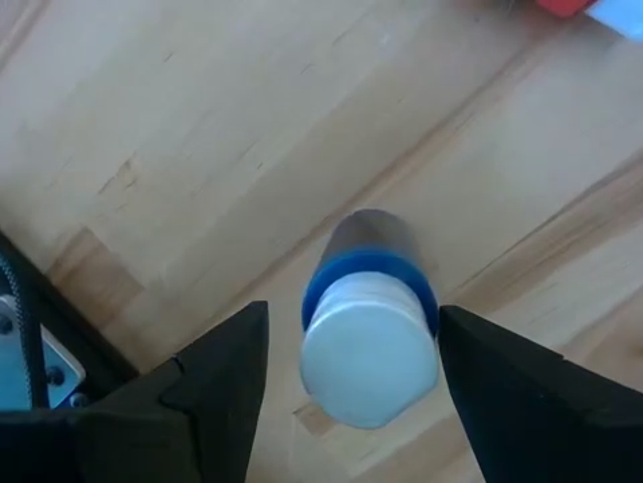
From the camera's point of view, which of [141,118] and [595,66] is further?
[141,118]

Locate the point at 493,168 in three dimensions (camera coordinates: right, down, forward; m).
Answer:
(0.066, -0.028, 0.167)

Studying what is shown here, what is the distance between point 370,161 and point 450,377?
9.7 centimetres

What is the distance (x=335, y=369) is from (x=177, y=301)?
12.9 cm

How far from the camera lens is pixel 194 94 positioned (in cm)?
17.4

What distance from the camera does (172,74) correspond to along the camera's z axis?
0.567 ft

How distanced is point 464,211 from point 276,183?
76 millimetres

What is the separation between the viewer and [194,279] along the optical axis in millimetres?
191

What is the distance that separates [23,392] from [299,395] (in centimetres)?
11.9

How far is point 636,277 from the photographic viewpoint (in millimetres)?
170

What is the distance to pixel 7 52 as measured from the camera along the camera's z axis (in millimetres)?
178

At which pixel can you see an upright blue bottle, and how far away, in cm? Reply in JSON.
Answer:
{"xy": [367, 315], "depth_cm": 8.2}

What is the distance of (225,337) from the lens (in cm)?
8.4

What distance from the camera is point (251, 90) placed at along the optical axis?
0.17m

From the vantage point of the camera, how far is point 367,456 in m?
0.20

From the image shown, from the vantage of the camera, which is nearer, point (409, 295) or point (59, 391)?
point (409, 295)

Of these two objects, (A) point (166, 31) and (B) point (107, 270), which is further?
(B) point (107, 270)

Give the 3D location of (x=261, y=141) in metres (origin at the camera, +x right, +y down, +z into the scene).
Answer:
(-0.024, -0.040, 0.175)
